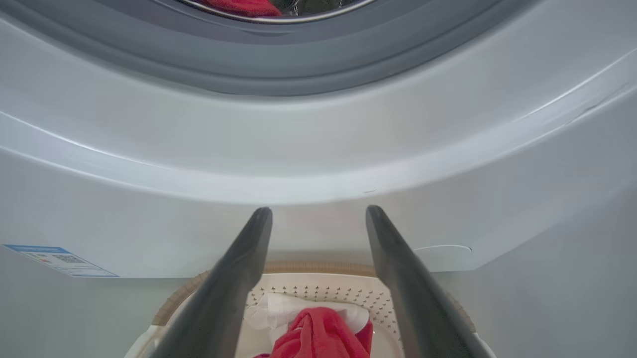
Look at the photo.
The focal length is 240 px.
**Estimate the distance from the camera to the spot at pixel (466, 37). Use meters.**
0.110 meters

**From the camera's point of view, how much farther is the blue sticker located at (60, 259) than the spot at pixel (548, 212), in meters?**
0.050 meters

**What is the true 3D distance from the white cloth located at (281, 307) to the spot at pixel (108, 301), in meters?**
0.262 meters

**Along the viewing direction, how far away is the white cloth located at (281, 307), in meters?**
0.260 meters

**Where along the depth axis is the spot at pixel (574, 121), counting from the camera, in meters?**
0.127 meters

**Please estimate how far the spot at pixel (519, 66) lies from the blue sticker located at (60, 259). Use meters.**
0.470 meters

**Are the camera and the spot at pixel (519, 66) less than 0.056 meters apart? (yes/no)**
no

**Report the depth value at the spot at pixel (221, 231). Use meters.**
0.222 meters

